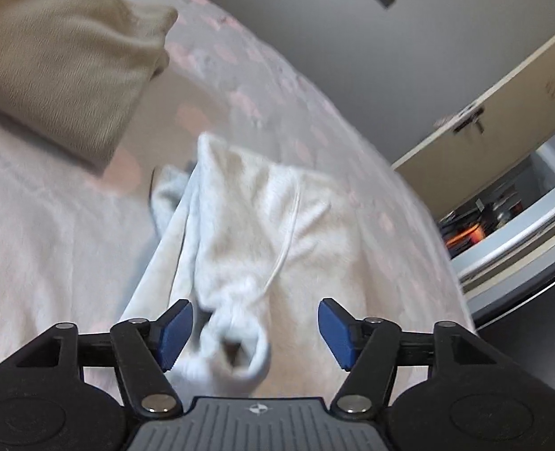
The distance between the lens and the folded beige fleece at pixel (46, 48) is 22.0 cm.
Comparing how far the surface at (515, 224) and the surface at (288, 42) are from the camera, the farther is the surface at (515, 224).
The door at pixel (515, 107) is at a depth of 168.5 cm.
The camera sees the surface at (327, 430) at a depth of 5.3 cm.
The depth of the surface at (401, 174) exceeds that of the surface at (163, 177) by 176.2 cm.
